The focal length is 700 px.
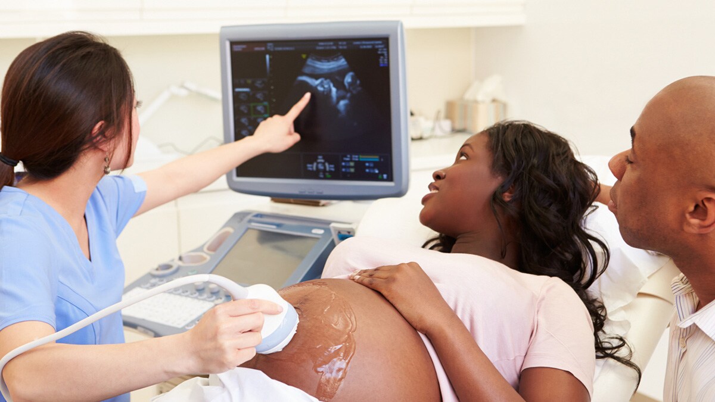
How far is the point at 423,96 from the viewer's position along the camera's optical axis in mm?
3943

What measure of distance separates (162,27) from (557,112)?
1.83 m

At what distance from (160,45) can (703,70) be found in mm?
2307

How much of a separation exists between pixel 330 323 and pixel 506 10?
2.64 m

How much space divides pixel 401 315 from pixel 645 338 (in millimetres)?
646

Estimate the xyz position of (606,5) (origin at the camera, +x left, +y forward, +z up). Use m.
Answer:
(-1.04, 2.91, 0.81)

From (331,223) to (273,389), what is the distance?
97cm

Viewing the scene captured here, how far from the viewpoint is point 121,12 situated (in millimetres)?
2805

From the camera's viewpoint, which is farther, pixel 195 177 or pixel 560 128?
pixel 560 128

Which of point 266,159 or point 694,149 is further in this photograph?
point 266,159

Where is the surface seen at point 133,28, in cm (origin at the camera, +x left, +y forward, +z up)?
(91, 284, 70)

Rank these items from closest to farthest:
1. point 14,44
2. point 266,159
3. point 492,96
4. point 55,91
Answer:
point 55,91 → point 266,159 → point 14,44 → point 492,96

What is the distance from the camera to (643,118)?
1.10 meters

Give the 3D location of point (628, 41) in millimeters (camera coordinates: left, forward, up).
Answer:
(-1094, 2830, 643)

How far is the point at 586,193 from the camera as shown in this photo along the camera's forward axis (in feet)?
5.08

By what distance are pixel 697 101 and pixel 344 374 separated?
0.68 metres

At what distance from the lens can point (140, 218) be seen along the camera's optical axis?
2951 mm

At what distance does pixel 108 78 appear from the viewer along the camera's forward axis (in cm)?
129

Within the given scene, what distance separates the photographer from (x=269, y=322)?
1.07m

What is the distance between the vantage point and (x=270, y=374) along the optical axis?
1.15 meters

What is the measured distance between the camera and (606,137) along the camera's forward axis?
9.86ft

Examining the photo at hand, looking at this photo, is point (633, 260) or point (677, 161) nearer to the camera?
point (677, 161)

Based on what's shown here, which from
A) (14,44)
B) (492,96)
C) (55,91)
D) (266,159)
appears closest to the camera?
(55,91)
